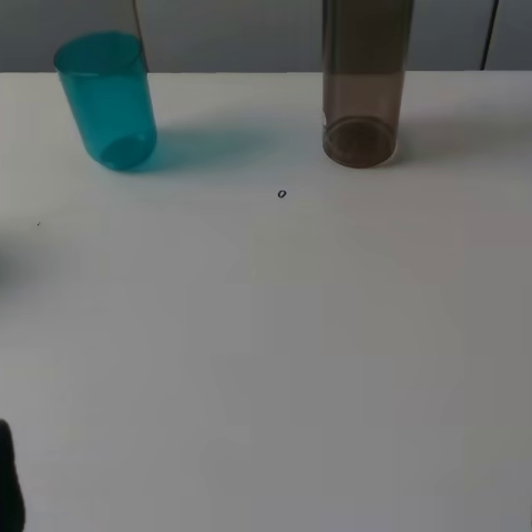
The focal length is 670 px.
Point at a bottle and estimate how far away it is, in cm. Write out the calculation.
Location: (366, 32)
Endpoints: (323, 82), (402, 84)
Apparent span = √((402 - 323)² + (84 - 82)²) = 79 px
True span ≈ 5.7 cm
Depth = focal length × true span / apparent span = 670 × 5.7 / 79 = 48.3 cm
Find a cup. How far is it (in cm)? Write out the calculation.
Location: (102, 71)
Endpoints: (91, 35), (138, 163)
Apparent span = √((138 - 91)² + (163 - 35)²) = 136 px
True span ≈ 10.5 cm
Depth = focal length × true span / apparent span = 670 × 10.5 / 136 = 51.7 cm
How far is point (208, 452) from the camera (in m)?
0.385
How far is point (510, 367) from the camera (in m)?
0.411
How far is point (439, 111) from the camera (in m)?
0.595
